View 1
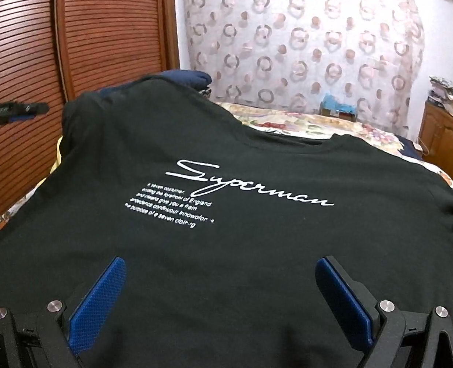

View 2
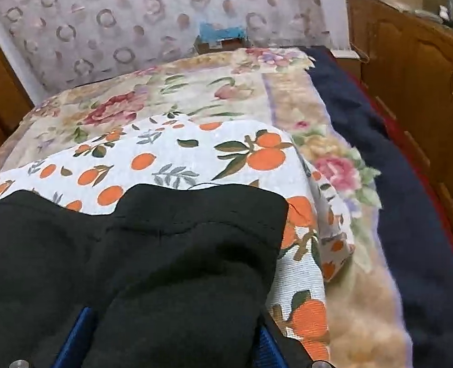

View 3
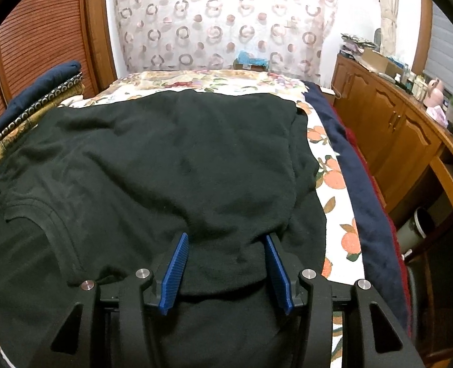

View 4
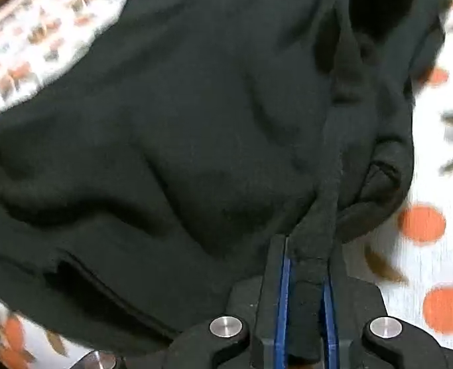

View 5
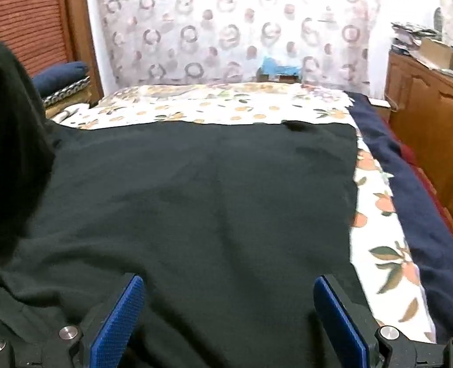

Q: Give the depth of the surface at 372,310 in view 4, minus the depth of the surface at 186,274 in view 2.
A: -2.2 cm
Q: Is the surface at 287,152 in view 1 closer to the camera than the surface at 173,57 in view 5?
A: yes
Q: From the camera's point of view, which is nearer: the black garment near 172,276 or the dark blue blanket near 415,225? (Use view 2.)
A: the black garment
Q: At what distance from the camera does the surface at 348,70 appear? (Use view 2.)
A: 173.4 cm
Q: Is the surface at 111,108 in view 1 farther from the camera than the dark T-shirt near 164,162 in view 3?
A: yes
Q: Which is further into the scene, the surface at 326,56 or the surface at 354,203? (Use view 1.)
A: the surface at 326,56
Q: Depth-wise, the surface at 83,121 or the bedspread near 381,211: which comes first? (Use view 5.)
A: the bedspread near 381,211
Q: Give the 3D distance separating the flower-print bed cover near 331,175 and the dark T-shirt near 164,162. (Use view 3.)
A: 16.4 cm
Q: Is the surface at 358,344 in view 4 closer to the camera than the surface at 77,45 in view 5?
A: yes
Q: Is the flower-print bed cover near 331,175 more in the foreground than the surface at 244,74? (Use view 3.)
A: yes
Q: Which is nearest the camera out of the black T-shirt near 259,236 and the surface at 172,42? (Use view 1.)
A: the black T-shirt near 259,236
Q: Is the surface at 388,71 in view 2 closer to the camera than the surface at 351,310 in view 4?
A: no
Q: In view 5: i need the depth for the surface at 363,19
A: 167.1 cm
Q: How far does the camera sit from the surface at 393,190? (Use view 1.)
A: 24.6 cm
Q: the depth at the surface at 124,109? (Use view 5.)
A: 48.3 cm
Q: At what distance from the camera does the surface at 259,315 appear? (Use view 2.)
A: 9.9 cm
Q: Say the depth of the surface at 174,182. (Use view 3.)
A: 15.4 cm
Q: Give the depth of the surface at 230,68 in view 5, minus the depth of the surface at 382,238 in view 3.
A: 175.2 cm
